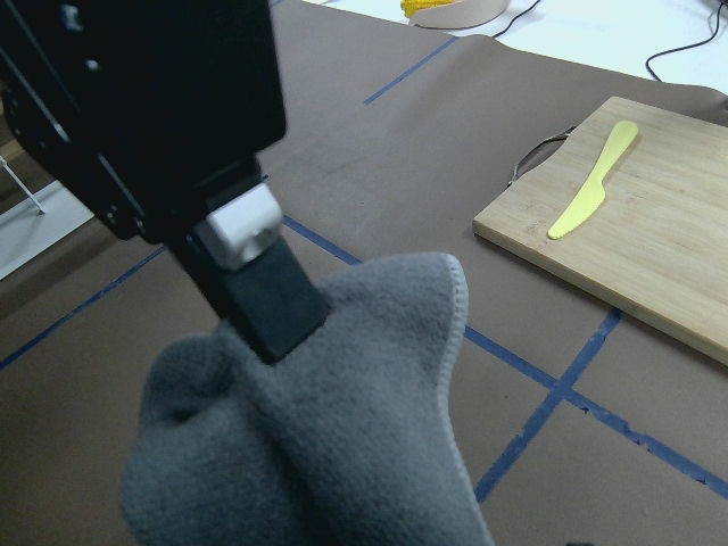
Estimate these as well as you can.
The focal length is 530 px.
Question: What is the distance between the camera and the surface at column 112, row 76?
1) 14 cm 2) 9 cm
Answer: 1) 14 cm

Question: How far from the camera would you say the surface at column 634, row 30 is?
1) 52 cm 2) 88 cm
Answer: 2) 88 cm

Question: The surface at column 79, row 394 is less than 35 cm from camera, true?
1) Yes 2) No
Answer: 2) No

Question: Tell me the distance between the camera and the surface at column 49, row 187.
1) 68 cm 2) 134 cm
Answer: 1) 68 cm

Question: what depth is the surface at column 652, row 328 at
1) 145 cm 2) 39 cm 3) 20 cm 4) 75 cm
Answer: 2) 39 cm

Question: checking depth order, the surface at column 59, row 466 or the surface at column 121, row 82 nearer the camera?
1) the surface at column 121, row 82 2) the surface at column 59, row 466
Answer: 1) the surface at column 121, row 82

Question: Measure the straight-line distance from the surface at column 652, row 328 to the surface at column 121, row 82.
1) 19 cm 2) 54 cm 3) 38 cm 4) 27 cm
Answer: 3) 38 cm

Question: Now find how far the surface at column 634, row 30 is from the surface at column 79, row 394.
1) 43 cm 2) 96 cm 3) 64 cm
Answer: 2) 96 cm

